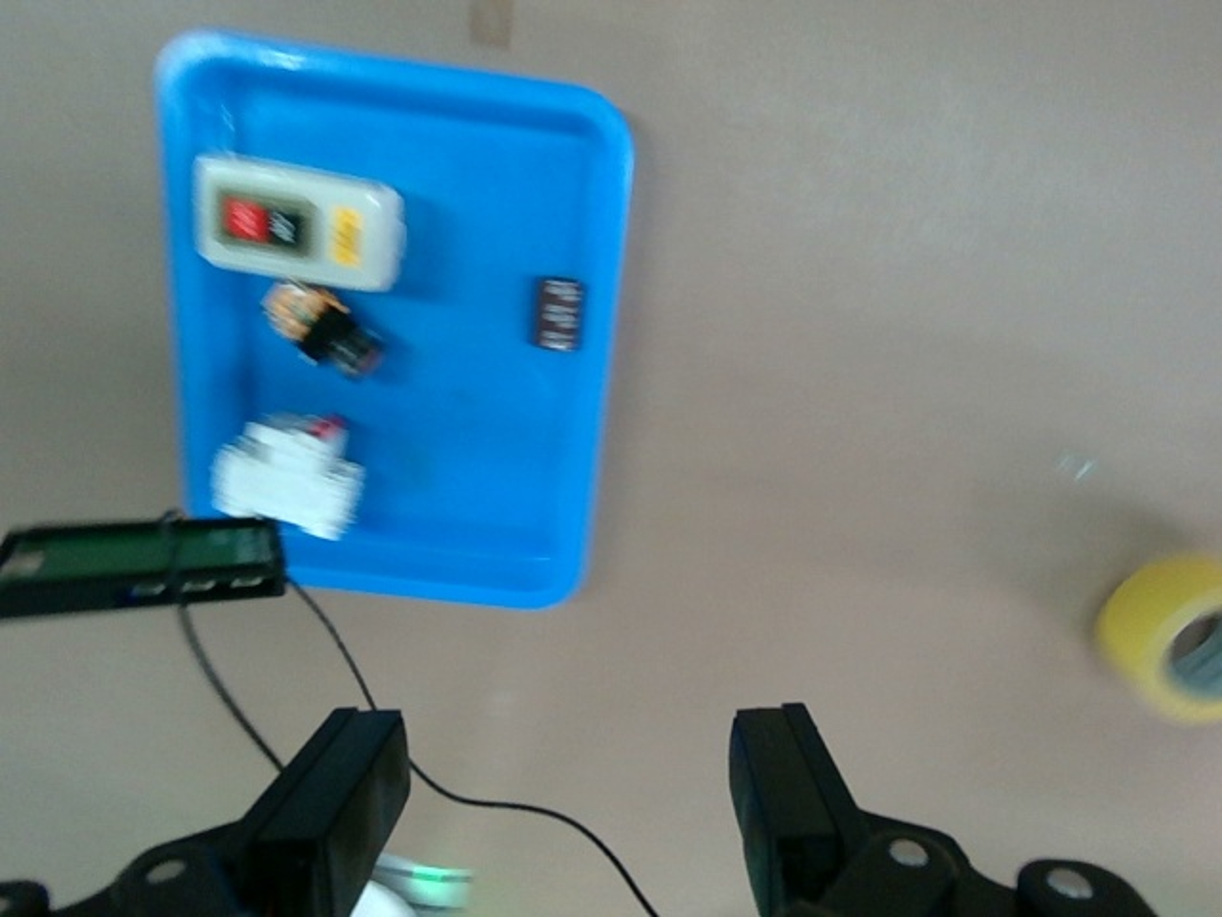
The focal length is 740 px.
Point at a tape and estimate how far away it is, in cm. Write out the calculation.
Location: (1159, 625)
Edges: (1158, 562), (1158, 709)
Size in the image = 709 - 562 = 147 px
Real size ≈ 10.6 cm
Depth = focal length × real size / size in the image = 740 × 10.6 / 147 = 53.4 cm
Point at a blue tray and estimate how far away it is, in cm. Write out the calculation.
Location: (478, 425)
Edges: (341, 586), (401, 61)
Size in the image = √((401 - 341)² + (586 - 61)²) = 528 px
Real size ≈ 33.2 cm
Depth = focal length × real size / size in the image = 740 × 33.2 / 528 = 46.5 cm
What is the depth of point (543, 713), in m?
0.586
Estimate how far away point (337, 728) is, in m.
0.172
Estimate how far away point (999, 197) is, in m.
0.453
